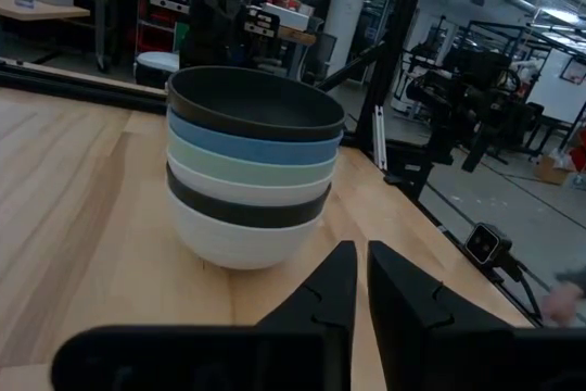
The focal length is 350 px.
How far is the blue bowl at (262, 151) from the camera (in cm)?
27.2
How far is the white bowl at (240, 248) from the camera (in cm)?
30.1
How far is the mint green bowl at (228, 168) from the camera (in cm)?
27.9
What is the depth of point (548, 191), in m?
4.772
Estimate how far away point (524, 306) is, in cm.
43.2
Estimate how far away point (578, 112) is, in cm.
475.2
